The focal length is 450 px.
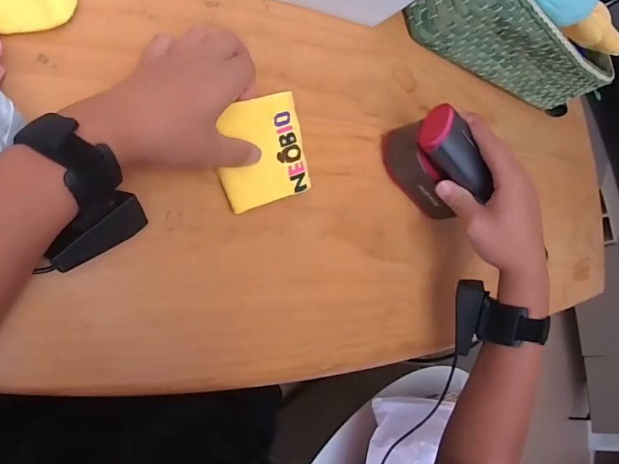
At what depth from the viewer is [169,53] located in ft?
1.01

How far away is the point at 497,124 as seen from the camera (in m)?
0.64

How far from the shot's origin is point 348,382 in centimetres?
96.3

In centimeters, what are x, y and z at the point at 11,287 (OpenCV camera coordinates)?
(-16.1, 3.6, 21.0)

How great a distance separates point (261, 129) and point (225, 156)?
0.05 m

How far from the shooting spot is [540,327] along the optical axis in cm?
37.6

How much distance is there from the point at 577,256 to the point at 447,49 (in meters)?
0.50

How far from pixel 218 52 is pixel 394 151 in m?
0.23

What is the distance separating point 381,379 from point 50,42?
92.7cm

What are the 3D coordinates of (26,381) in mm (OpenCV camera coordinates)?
(-181, 109, 251)

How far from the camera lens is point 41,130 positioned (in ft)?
0.71

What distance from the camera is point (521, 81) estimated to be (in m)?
0.61

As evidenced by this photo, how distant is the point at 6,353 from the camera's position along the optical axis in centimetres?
24.2

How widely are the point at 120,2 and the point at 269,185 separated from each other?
0.20 metres

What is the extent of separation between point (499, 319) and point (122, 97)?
369 mm

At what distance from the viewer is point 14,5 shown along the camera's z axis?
0.25m

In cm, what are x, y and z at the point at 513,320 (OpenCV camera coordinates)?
(19.3, 8.3, 38.2)

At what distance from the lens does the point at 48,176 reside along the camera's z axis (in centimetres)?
20.9
